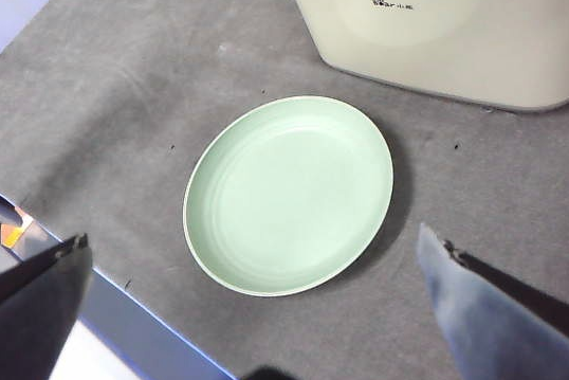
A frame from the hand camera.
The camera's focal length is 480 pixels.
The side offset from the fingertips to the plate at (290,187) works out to 3 centimetres to the right.
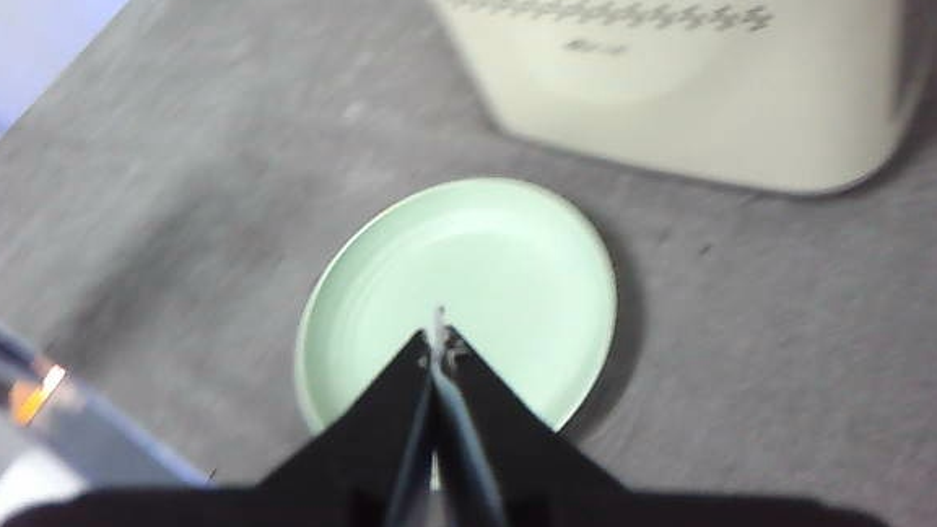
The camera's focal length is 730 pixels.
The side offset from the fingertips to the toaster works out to 13 centimetres to the right.
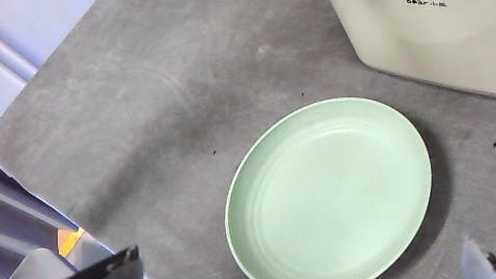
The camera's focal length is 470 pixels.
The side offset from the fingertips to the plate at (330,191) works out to 2 centimetres to the right.
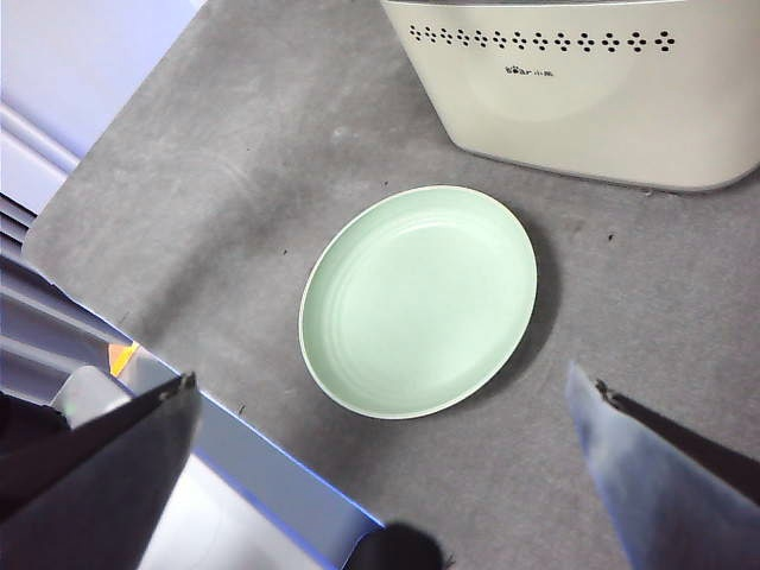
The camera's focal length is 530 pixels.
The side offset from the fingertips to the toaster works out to 14 centimetres to the right.
